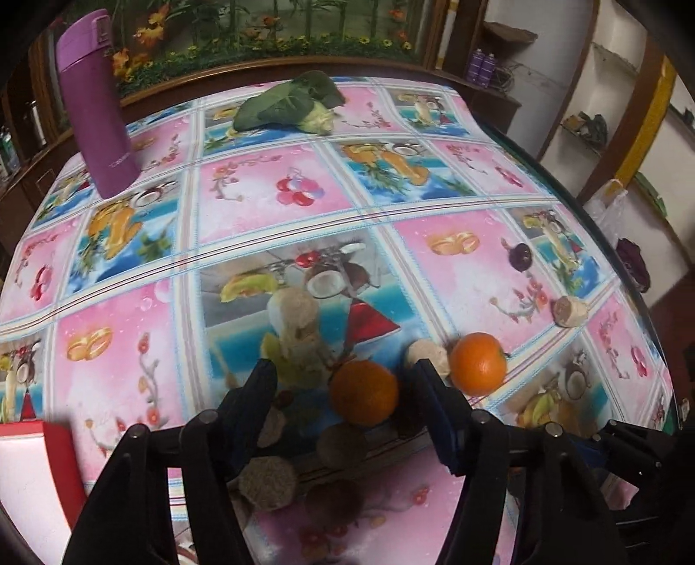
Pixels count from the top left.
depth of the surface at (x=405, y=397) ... 12.8 centimeters
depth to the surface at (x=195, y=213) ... 19.1 centimeters
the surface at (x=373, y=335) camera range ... 15.1 centimeters
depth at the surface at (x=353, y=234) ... 19.1 centimeters
